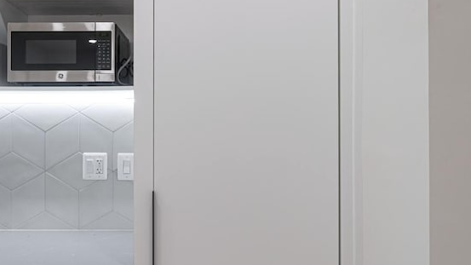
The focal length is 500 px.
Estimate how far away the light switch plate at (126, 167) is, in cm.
221.7
